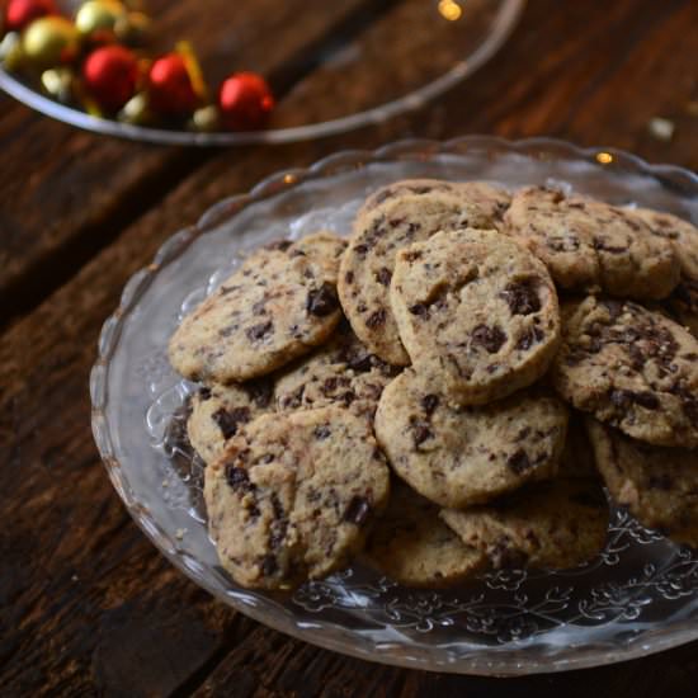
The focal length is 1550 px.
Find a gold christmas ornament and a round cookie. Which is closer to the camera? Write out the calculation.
Gold christmas ornament: at (50, 42), depth ≈ 67.3 cm
Round cookie: at (295, 496), depth ≈ 46.0 cm
Comparison: 46.0 < 67.3
Answer: round cookie
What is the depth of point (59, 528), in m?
0.529
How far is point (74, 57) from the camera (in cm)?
68.3
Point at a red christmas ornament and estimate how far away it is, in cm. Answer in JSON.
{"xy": [111, 76], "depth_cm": 66.1}
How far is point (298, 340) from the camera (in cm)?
48.3
